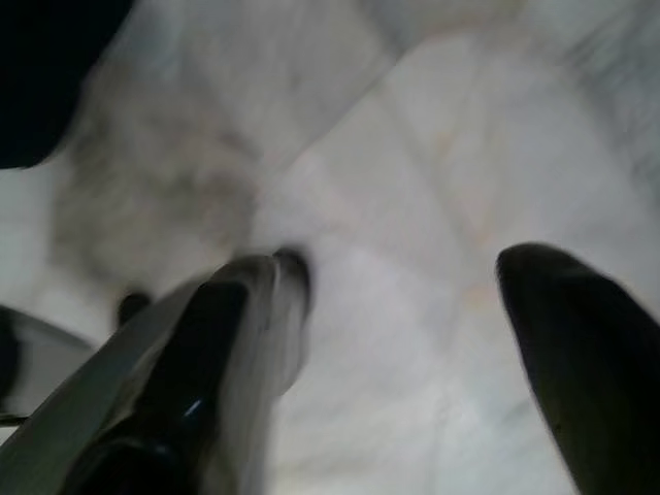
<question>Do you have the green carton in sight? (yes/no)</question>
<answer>No.</answer>
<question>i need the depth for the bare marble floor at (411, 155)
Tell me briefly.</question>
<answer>It's about 21.5in away.</answer>
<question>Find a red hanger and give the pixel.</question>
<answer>The camera can't see the red hanger from here.</answer>
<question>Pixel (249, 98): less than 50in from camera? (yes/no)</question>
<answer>Yes.</answer>
